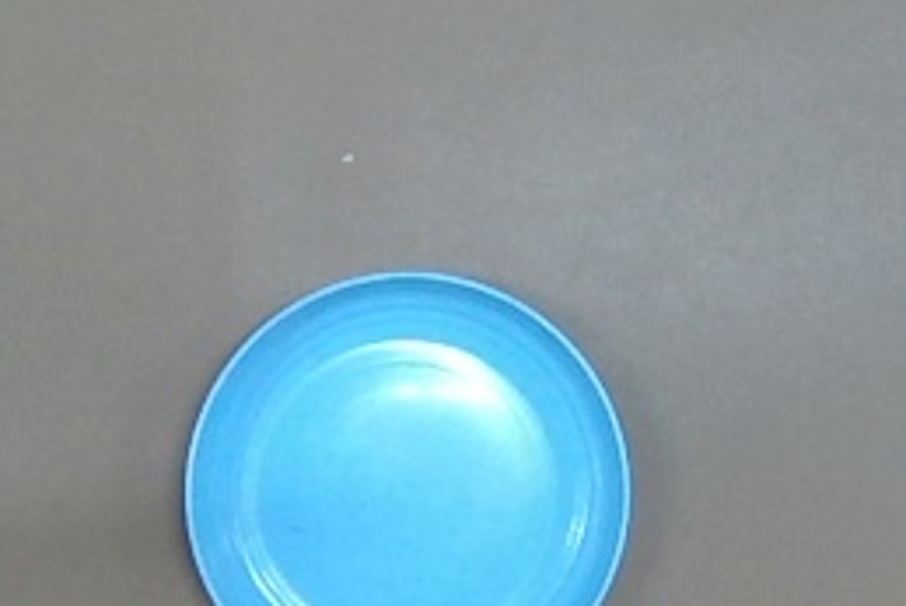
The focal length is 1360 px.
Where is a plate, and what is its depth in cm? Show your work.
Pixel: (411, 467)
Opposite edges: (187, 493), (627, 493)
Apparent size = 627 - 187 = 440 px
Real size ≈ 19.5 cm
Distance = focal length * real size / apparent size = 1360 * 19.5 / 440 = 60.3 cm
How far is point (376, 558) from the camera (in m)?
0.610
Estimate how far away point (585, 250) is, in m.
0.615
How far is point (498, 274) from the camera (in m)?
0.615
